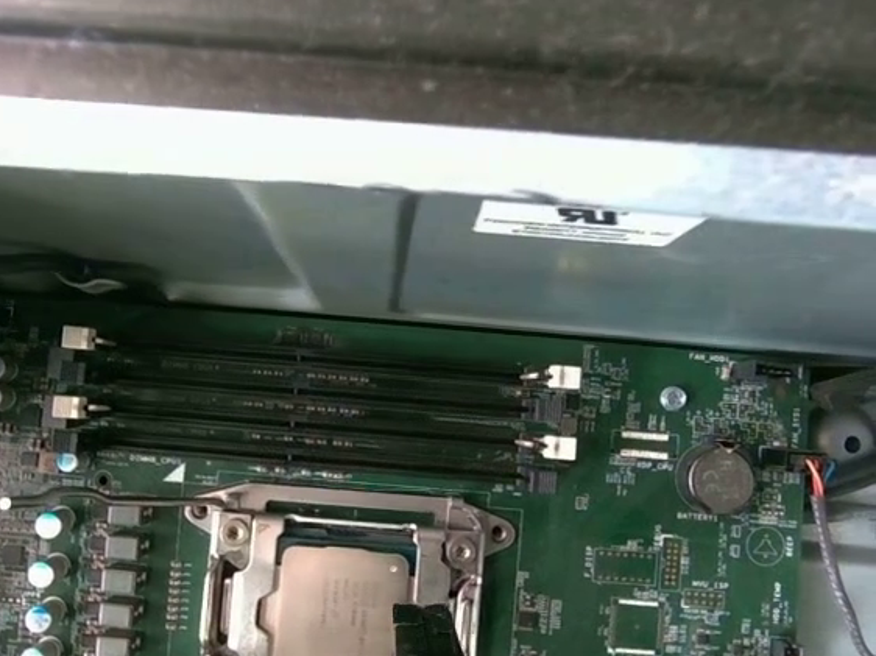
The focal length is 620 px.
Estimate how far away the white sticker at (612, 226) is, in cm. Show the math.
Actual size ≈ 3.0 cm
Edge pixels: (480, 216), (686, 232)
Apparent size = sqrt((686 - 480)^2 + (232 - 216)^2) = 207 px
Depth = focal length * actual size / apparent size = 620 * 3.0 / 207 = 9.0 cm
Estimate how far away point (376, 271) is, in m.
0.130
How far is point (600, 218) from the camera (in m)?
0.086
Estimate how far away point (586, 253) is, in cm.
10.4
